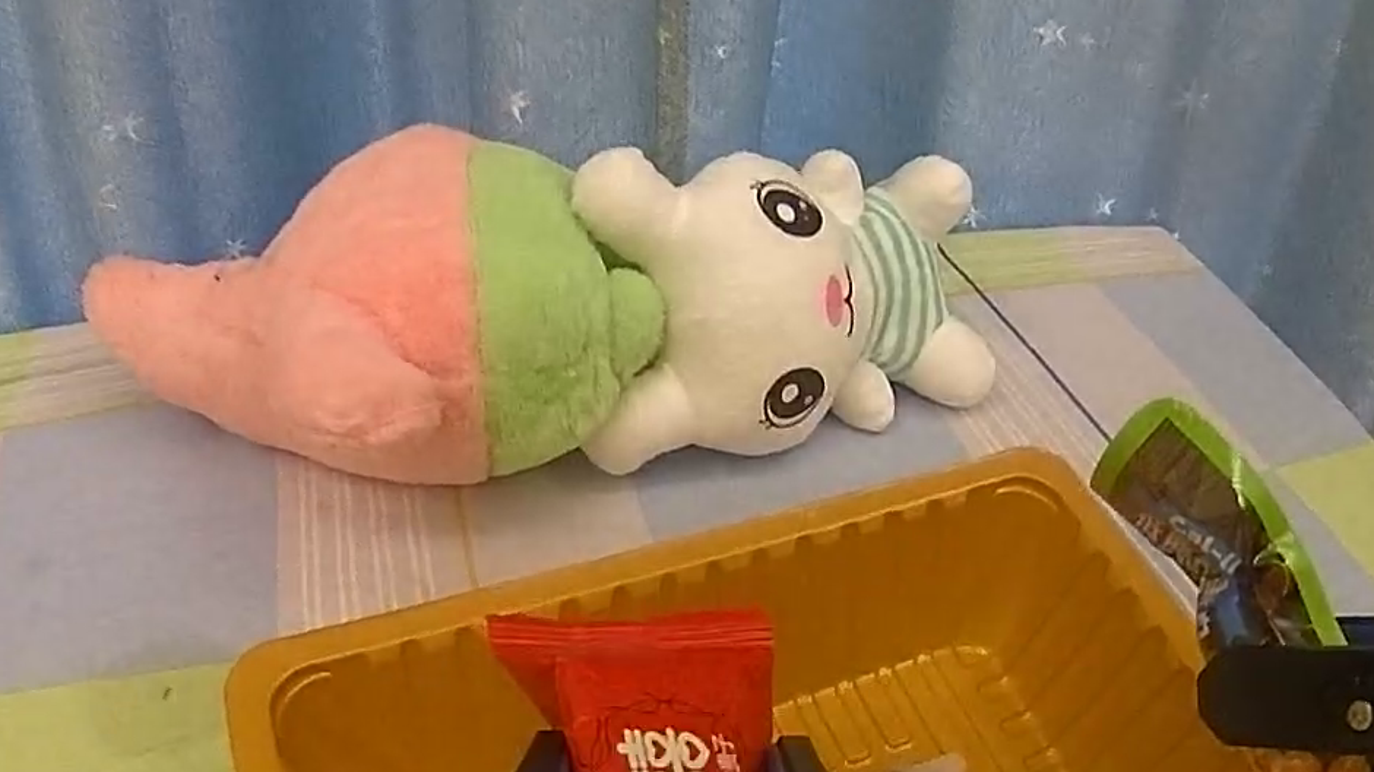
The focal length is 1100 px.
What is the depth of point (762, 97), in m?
0.627
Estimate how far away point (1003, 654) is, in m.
0.373
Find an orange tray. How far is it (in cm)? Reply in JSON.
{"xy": [977, 613], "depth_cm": 37.3}
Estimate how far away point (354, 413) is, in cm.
33.2
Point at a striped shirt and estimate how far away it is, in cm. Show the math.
Pixel: (904, 269)
Edge pixels: (893, 203), (909, 366)
Span in pixels = sqrt((909 - 893)^2 + (366 - 203)^2) = 164 px
Actual span ≈ 7.3 cm
Distance from the camera = focal length * actual span / span in pixels = 1100 * 7.3 / 164 = 49.0 cm
